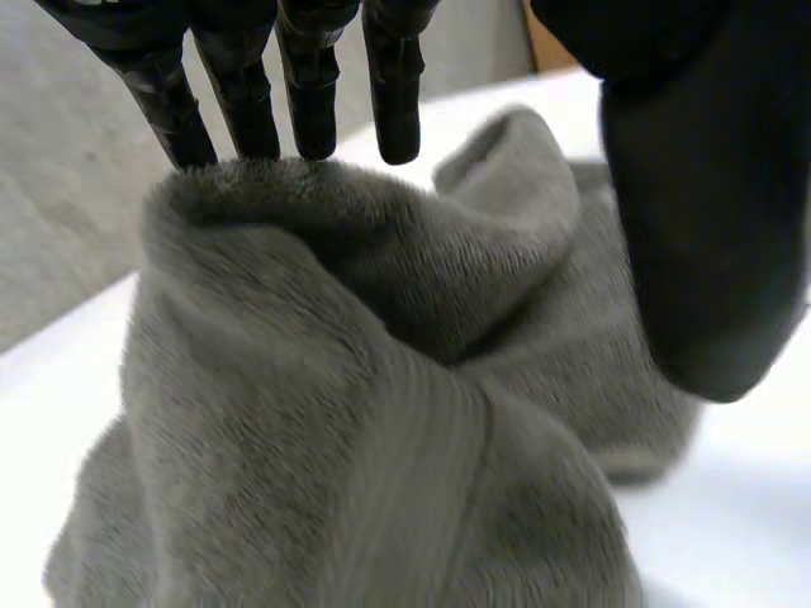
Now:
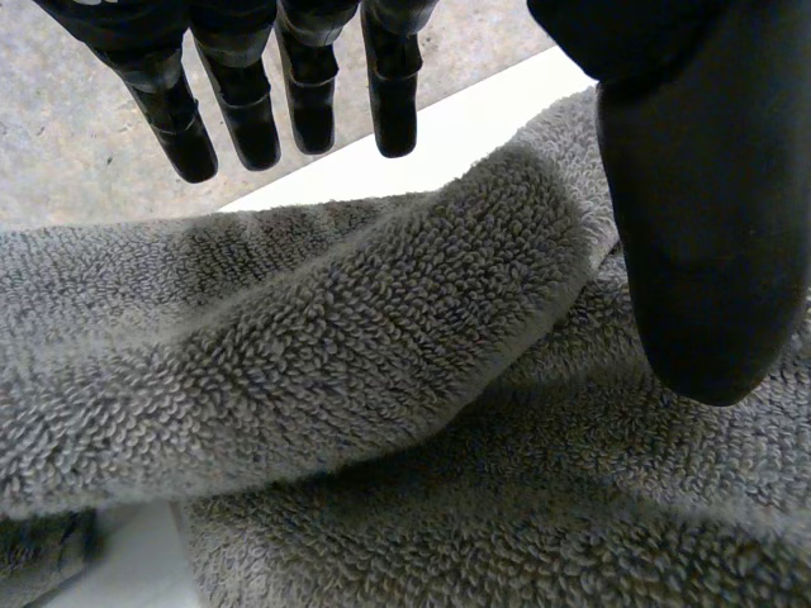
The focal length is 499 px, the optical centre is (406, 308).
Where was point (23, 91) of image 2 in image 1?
out of view
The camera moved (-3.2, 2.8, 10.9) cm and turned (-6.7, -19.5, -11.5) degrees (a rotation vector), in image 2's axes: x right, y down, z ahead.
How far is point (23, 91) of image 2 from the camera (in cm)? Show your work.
Same point in image 1: out of view, so can't triangulate
Estimated depth ≈ 50.4 cm
